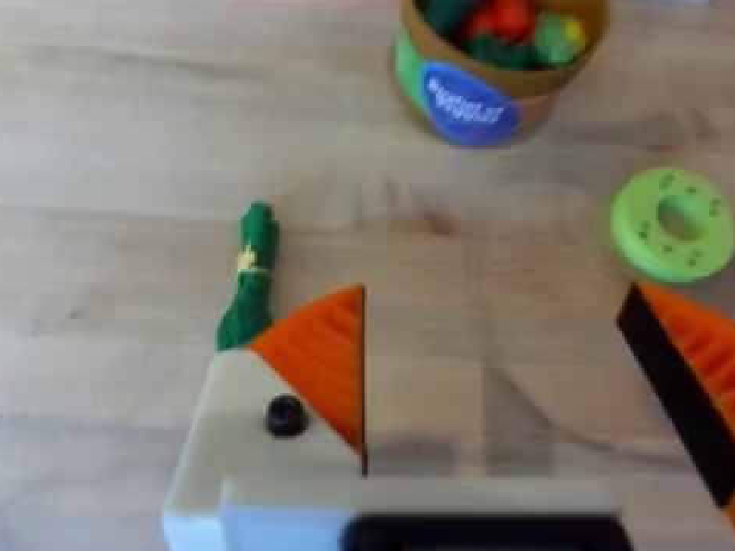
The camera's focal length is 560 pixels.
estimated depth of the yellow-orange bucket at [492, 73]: 34 centimeters
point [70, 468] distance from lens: 32 centimeters
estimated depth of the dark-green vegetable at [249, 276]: 36 centimeters
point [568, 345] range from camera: 39 centimeters
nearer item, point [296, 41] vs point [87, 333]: Point [87, 333]
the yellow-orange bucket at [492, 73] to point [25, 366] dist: 34 centimeters
